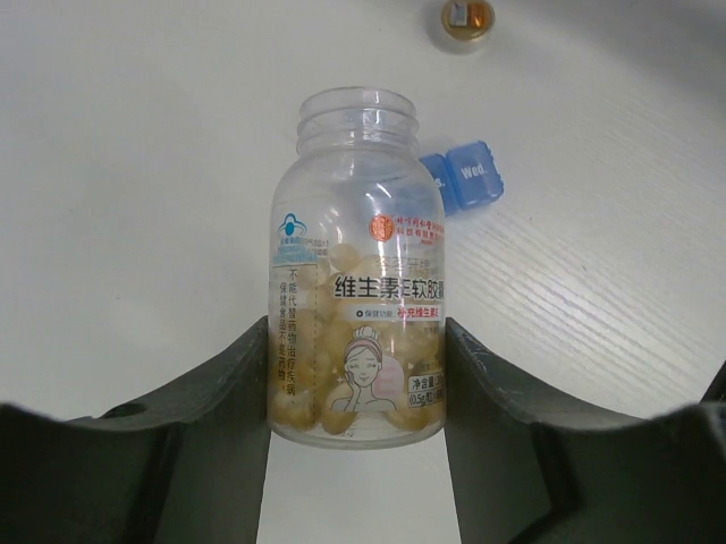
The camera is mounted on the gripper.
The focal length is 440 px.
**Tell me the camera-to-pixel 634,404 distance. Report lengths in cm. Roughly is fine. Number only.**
27

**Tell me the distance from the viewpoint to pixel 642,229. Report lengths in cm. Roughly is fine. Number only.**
29

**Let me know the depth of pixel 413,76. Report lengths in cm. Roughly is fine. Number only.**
32

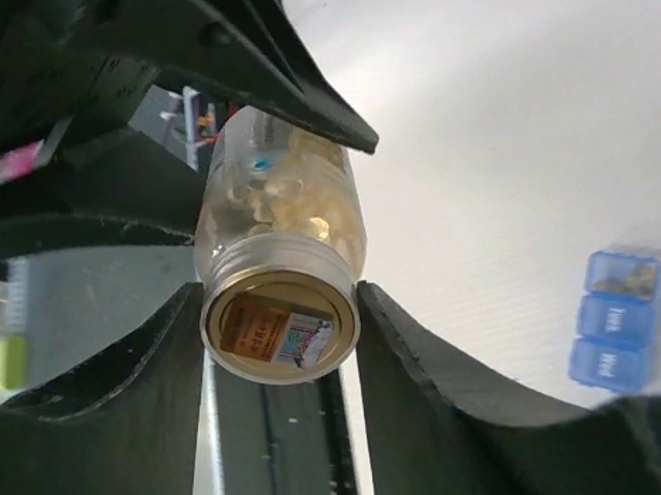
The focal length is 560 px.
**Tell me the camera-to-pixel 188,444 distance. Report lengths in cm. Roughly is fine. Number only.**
11

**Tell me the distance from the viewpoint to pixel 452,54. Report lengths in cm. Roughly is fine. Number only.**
48

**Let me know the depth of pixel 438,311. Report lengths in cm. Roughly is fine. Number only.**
44

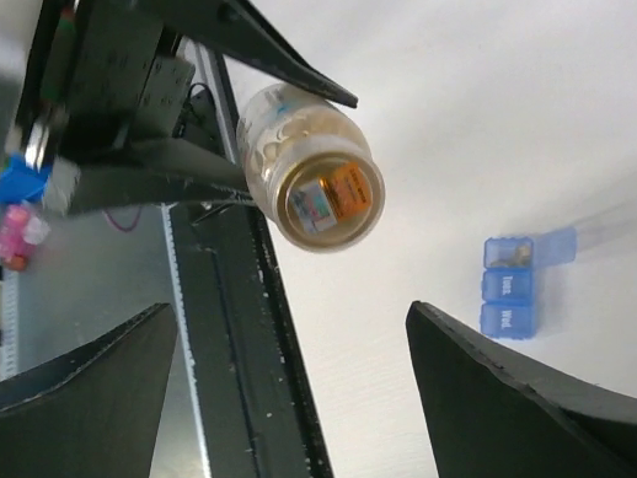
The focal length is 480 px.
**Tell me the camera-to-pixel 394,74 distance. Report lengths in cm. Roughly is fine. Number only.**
55

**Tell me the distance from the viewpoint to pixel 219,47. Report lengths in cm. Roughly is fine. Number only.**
18

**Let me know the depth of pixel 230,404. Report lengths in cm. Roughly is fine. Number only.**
51

